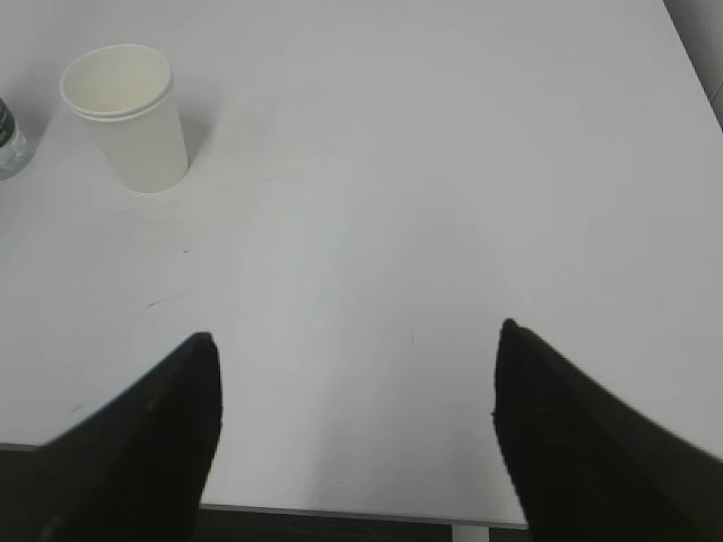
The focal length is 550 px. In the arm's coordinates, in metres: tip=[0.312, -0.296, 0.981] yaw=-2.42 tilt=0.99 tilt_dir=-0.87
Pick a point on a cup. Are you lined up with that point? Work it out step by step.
Cup: pixel (116, 87)
Spot straight below the gripper: (343, 508)
Gap right in the picture ≈ -0.161 m
Gap up in the picture ≈ 0.268 m
Picture right, in the arm's axes = (cos(yaw), sin(yaw)) = (cos(-2.42), sin(-2.42)) = (-0.751, -0.661)
Picture up, in the arm's axes = (-sin(yaw), cos(yaw)) = (0.661, -0.751)
Move = gap right · picture right + gap up · picture up = -0.161 · (-0.751, -0.661) + 0.268 · (0.661, -0.751) = (0.298, -0.095) m
New position = tip + move = (0.312, -0.296) + (0.298, -0.095) = (0.610, -0.391) m
Length of the move = √(0.298² + (-0.095)²) = 0.313 m
Lined up (within 0.02 m)? 0.313 ≥ 0.02, so no
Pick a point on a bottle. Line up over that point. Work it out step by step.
Bottle: pixel (14, 143)
Spot straight below the gripper: (343, 508)
Gap right in the picture ≈ -0.250 m
Gap up in the picture ≈ 0.256 m
Picture right, in the arm's axes = (cos(yaw), sin(yaw)) = (cos(-2.42), sin(-2.42)) = (-0.751, -0.661)
Picture up, in the arm's axes = (-sin(yaw), cos(yaw)) = (0.661, -0.751)
Move = gap right · picture right + gap up · picture up = -0.250 · (-0.751, -0.661) + 0.256 · (0.661, -0.751) = (0.357, -0.027) m
New position = tip + move = (0.312, -0.296) + (0.357, -0.027) = (0.669, -0.323) m
Length of the move = √(0.357² + (-0.027)²) = 0.358 m
Lined up already (within 0.02 m)? 0.358 ≥ 0.02, so no
